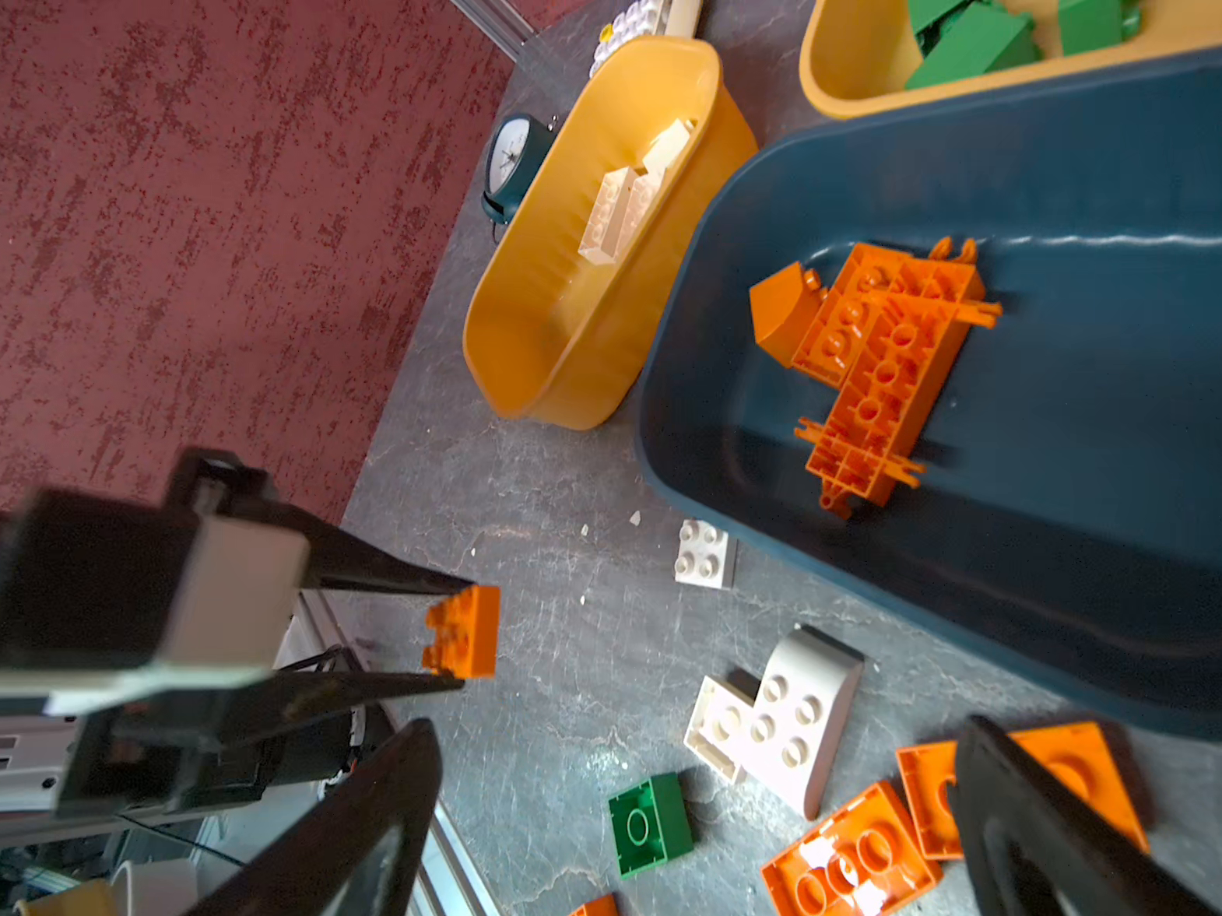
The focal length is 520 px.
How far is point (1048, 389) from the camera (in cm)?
20.0
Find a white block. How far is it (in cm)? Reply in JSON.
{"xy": [714, 737], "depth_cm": 24.5}
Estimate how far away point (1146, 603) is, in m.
0.166
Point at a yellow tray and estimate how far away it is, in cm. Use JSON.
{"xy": [860, 53], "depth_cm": 26.4}
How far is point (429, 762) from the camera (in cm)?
9.2
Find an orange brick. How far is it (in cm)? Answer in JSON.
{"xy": [1072, 750], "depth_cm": 16.3}
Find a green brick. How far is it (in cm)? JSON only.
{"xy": [647, 812], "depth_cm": 24.7}
